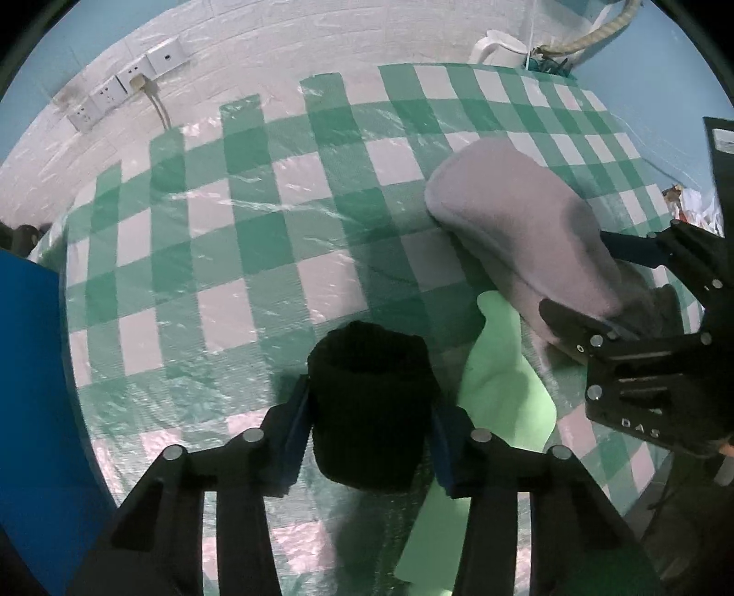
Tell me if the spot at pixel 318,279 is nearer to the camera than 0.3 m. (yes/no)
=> yes
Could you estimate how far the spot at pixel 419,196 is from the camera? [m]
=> 0.161 m from the camera.
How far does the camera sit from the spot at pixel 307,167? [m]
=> Around 0.156 m.
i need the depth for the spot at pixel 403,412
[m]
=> Somewhere near 0.098 m.
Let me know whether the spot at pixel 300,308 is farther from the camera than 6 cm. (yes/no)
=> yes
